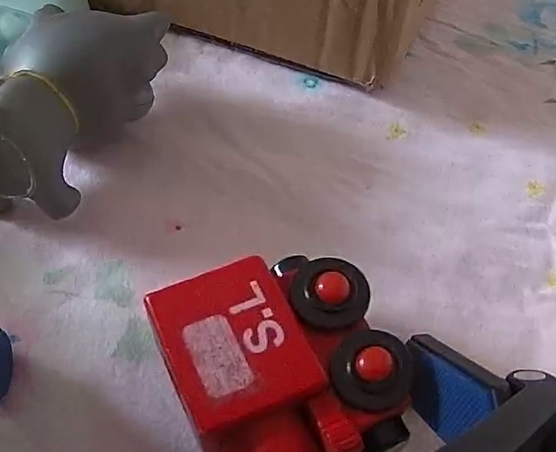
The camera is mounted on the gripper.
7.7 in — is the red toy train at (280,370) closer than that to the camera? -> Yep
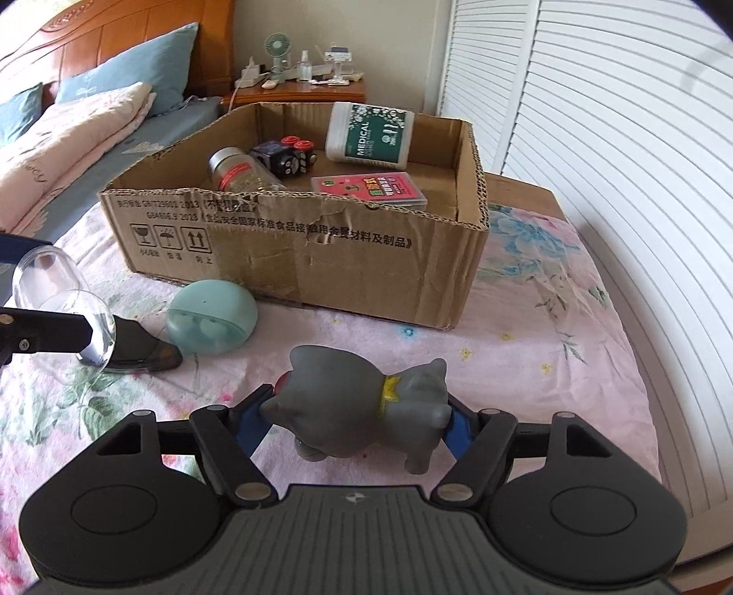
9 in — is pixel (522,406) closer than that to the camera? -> Yep
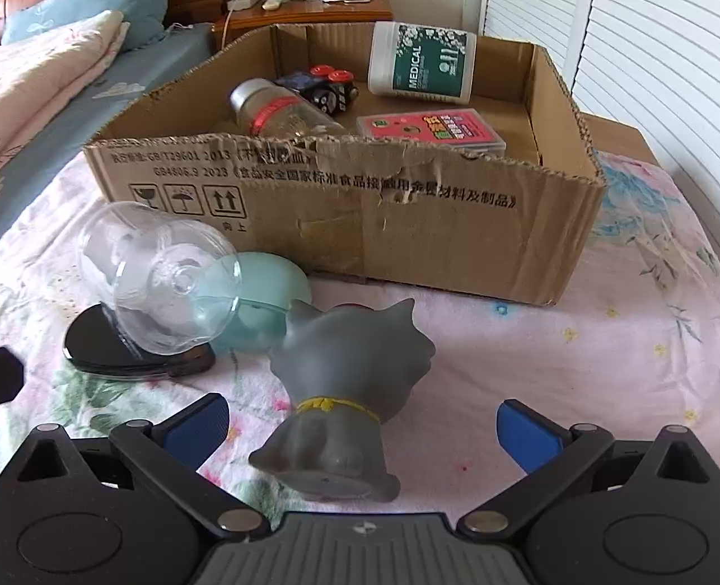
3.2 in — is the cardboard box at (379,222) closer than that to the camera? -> Nope
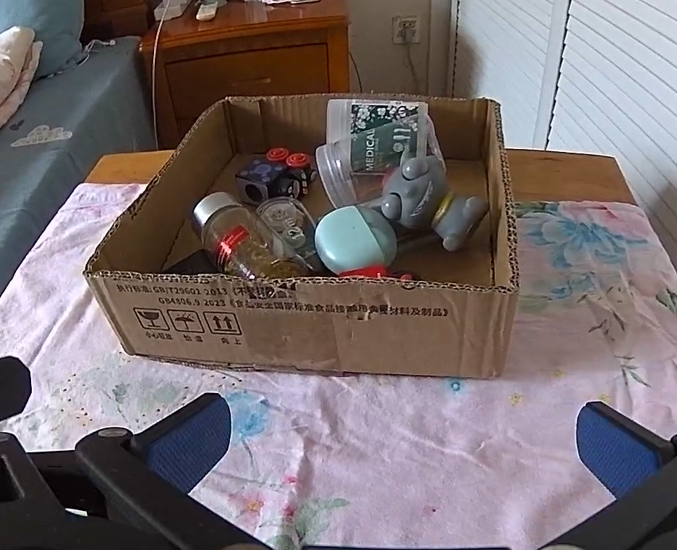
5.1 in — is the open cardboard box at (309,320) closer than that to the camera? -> Nope
